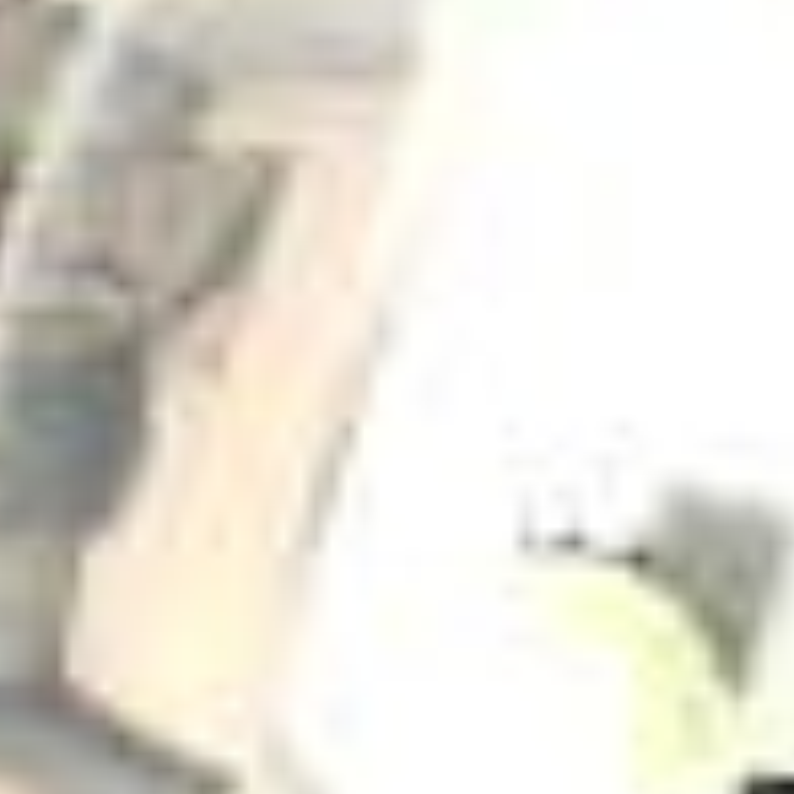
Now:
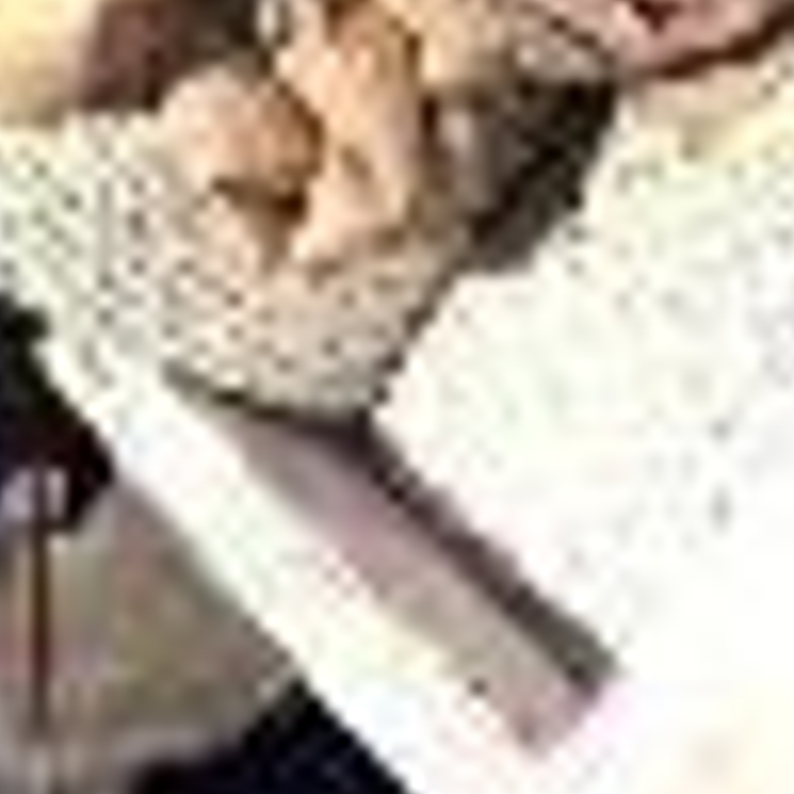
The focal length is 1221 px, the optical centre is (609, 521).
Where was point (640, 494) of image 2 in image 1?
[253, 660]
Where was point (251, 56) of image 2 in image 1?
out of view
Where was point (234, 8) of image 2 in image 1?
out of view
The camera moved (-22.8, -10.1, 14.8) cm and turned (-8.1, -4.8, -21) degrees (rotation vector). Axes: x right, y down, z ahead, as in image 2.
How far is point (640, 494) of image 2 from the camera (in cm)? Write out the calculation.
In image 1: (253, 660)
Lens distortion: too large to triangulate
Depth by eye: about 85.0 cm
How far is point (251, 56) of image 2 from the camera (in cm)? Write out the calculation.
In image 1: out of view, so can't triangulate
Depth by eye: about 74.3 cm
